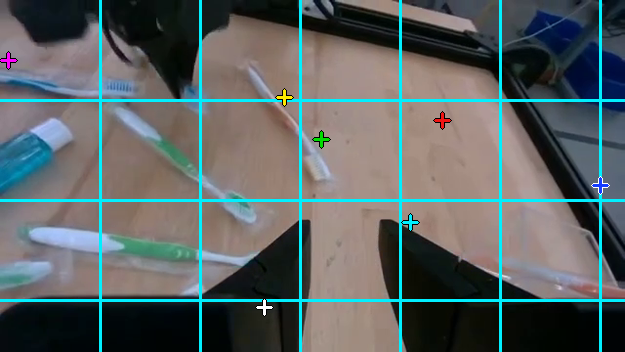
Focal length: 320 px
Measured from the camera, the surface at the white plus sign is 0.047 m away.
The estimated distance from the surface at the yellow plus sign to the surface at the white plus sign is 0.339 m.
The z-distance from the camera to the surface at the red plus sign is 0.405 m.
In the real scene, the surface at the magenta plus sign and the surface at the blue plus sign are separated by 2.392 m, point to point.
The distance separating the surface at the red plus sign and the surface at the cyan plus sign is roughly 0.175 m.
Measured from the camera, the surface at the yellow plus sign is 0.366 m away.
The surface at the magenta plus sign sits 0.308 m from the camera.
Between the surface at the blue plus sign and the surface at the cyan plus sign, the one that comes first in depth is the surface at the cyan plus sign.
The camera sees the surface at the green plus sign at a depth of 0.336 m.
